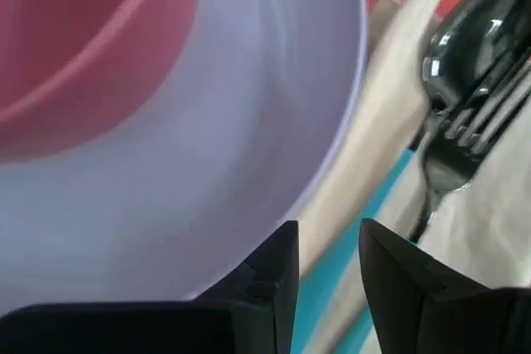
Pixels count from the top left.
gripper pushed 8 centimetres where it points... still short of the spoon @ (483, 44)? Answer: Nope.
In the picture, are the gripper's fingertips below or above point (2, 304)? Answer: Above.
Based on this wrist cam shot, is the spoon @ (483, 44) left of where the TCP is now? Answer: Nope.
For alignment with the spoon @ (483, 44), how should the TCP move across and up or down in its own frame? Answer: 7.2 centimetres to the right and 6.2 centimetres up.
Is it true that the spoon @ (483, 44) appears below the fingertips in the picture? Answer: Nope.
